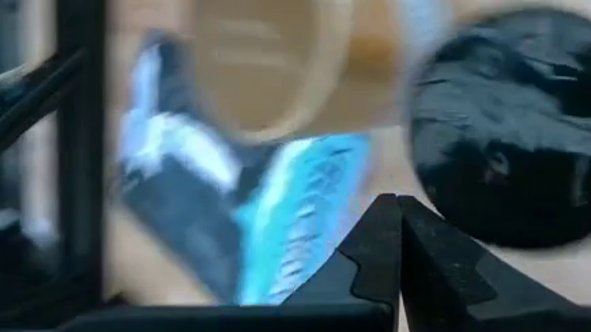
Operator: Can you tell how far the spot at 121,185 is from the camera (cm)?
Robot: 39.5 centimetres
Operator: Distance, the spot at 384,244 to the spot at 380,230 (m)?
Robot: 0.007 metres
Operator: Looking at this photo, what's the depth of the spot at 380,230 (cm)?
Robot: 8.2 centimetres
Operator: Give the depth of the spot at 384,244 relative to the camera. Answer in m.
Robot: 0.076 metres
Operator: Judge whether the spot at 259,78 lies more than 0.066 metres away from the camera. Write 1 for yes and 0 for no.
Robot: 1
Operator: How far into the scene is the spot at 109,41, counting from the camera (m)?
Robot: 0.396 metres
